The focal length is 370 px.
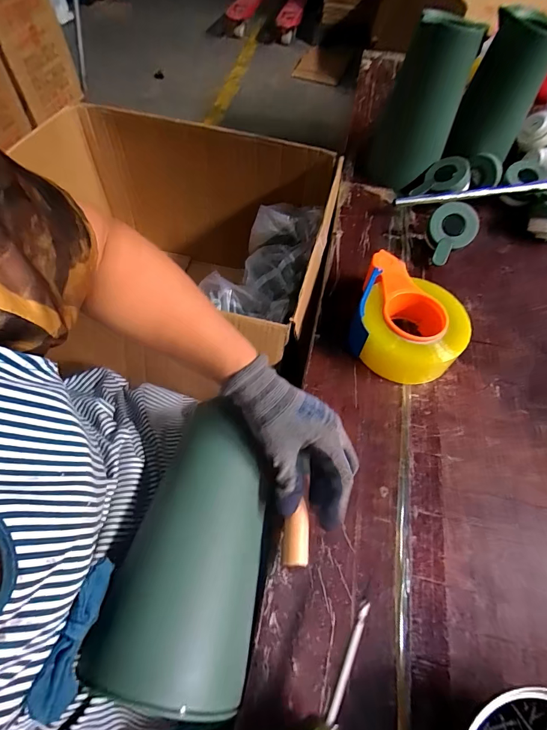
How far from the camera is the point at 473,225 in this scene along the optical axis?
564 millimetres

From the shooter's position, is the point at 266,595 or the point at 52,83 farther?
the point at 52,83

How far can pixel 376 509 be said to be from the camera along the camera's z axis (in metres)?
0.388

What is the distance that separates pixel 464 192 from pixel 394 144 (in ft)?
0.500

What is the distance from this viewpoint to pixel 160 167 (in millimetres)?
972

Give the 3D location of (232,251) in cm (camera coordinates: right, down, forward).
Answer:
(-12.2, -34.1, 111.8)

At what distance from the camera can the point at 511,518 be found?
39.1 cm

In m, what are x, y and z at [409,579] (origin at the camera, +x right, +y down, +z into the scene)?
(0.129, 0.204, 0.354)

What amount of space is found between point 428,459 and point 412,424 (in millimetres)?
44

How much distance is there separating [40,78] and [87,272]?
2.494 metres

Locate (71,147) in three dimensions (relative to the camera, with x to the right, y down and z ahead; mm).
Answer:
(-526, -568, 968)

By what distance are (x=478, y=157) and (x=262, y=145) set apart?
0.405 meters

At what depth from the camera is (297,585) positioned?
0.345 m

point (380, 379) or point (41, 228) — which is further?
point (380, 379)

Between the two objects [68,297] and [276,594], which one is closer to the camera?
[68,297]

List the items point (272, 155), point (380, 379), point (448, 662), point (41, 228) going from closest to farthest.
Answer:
point (41, 228)
point (448, 662)
point (380, 379)
point (272, 155)

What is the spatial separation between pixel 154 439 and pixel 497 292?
0.552 meters

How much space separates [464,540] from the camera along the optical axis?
0.375 metres

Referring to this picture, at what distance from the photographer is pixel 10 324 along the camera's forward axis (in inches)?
6.95

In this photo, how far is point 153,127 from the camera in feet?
2.831

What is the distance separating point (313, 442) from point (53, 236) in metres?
0.250

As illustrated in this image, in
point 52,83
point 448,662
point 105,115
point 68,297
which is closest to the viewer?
point 68,297

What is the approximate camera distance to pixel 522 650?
33.1 cm
